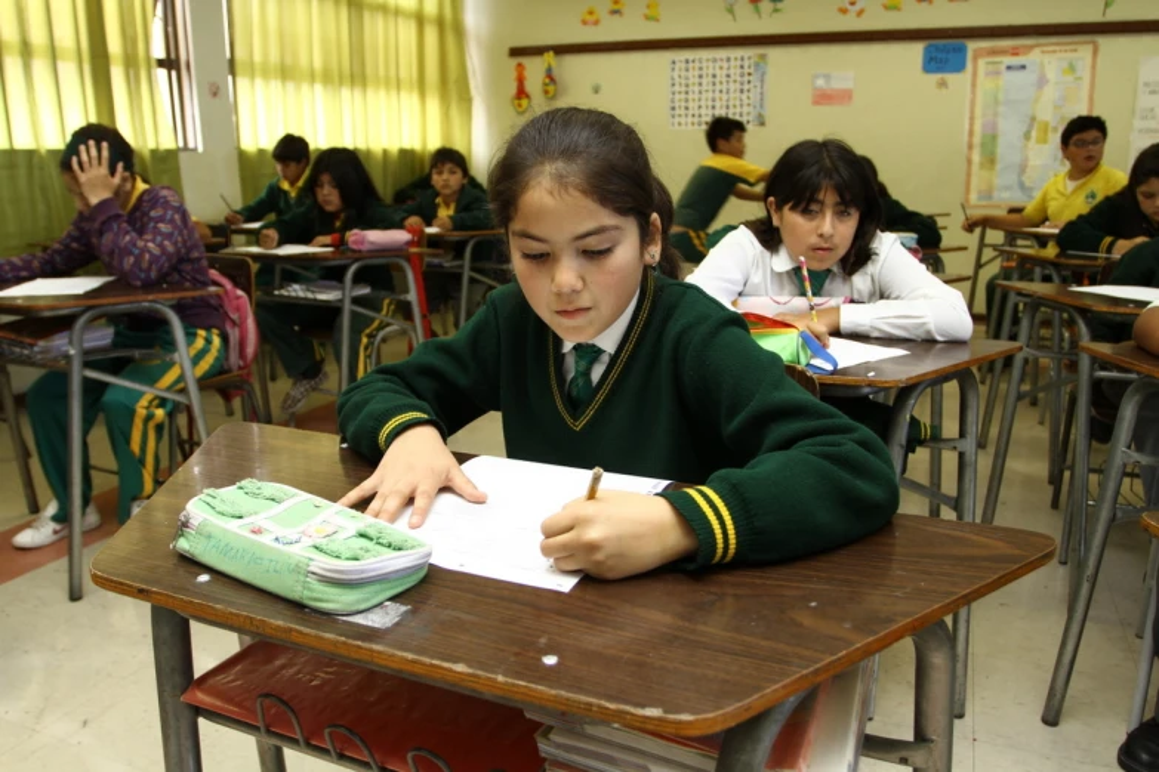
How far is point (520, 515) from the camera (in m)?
0.779
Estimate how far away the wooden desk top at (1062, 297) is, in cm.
209.2
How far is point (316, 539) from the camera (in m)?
0.657
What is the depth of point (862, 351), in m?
1.689
